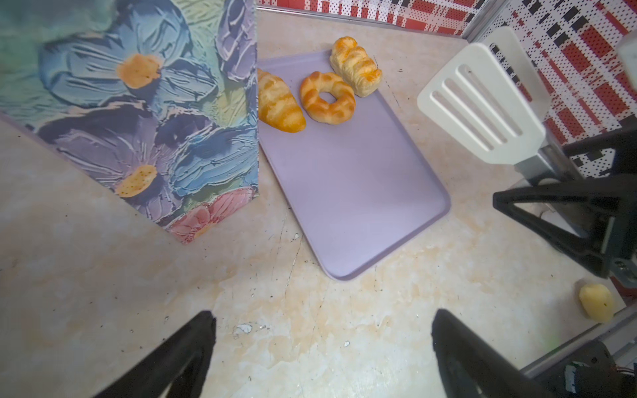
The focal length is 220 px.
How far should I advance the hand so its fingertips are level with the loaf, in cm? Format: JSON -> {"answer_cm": 40.3}
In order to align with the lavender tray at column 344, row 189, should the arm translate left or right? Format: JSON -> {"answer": "right"}
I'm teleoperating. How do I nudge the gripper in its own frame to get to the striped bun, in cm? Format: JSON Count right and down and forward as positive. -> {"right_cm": -6.3, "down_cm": -5.4, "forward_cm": 30.3}
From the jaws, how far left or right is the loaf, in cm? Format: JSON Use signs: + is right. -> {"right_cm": 6.8}
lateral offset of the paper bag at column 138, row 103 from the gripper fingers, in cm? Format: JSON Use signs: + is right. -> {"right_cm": -9.2}
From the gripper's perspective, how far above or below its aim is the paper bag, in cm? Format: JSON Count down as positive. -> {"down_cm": -7.6}
